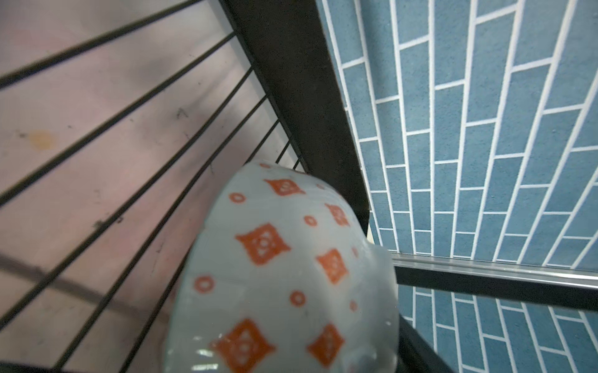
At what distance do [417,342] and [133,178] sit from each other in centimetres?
12.7

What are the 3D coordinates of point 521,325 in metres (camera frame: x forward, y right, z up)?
(0.423, 0.438, -0.246)

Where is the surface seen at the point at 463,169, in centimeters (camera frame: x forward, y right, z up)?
(36.9, 27.9, 4.3)

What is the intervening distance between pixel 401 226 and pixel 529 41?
363mm

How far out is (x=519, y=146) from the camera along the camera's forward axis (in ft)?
1.04

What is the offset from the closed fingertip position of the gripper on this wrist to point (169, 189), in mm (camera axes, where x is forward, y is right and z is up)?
(14, -69, 53)

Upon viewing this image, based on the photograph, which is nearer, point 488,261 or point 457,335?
point 457,335

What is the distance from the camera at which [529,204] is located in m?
0.37

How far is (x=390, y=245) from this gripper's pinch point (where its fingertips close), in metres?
0.55

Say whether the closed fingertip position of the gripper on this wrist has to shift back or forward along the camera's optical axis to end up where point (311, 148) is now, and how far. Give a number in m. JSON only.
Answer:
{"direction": "forward", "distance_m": 0.089}

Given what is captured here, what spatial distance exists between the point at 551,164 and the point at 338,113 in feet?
1.27

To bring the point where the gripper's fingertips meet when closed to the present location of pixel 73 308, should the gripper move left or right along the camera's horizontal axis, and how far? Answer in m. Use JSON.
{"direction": "left", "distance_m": 0.085}

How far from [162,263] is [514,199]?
0.52 m

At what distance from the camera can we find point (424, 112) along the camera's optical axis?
13.01 inches

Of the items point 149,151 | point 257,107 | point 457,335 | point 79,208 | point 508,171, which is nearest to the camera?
point 79,208

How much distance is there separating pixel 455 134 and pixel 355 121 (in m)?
0.16

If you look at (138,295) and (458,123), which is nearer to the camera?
(138,295)

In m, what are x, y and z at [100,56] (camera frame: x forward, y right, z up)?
(0.086, -0.083, 0.054)

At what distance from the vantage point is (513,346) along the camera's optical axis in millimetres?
406

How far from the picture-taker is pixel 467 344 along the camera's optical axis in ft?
1.42

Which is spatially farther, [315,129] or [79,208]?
[315,129]

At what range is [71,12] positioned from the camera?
0.08 metres

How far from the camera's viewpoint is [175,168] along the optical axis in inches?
4.38

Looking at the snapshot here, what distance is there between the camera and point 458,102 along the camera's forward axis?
306mm

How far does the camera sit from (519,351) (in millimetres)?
399

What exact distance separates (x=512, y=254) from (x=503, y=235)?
0.219ft

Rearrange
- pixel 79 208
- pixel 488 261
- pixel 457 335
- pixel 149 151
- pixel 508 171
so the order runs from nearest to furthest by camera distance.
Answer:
pixel 79 208 < pixel 149 151 < pixel 508 171 < pixel 457 335 < pixel 488 261
